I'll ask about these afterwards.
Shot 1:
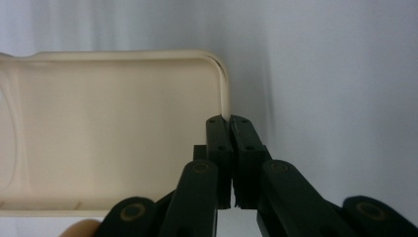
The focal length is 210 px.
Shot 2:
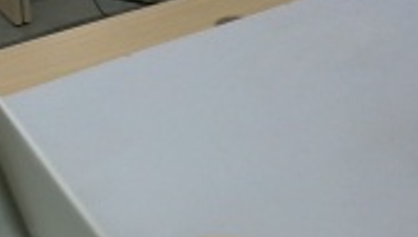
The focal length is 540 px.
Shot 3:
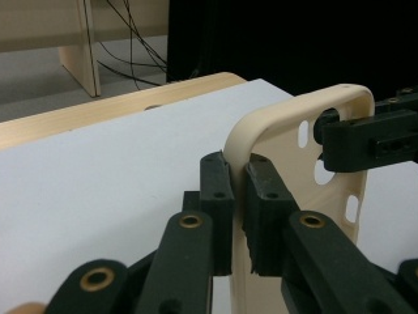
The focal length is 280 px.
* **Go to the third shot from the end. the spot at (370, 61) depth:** 11.3 cm
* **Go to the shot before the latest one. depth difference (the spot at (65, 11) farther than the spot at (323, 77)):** 145.1 cm
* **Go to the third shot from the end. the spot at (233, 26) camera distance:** 14.1 cm
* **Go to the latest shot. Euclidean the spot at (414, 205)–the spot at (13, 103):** 191.8 cm
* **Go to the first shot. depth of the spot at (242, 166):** 7.1 cm
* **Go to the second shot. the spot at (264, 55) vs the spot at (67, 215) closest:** the spot at (67, 215)
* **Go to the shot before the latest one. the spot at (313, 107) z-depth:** 43.7 cm
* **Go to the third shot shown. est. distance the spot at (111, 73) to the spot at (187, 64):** 70.9 cm
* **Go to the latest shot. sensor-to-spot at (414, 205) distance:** 36.3 cm
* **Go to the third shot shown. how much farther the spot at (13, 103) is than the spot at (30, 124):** 120.1 cm
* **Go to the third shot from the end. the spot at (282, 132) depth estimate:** 13.3 cm
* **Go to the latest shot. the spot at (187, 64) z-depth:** 158.0 cm
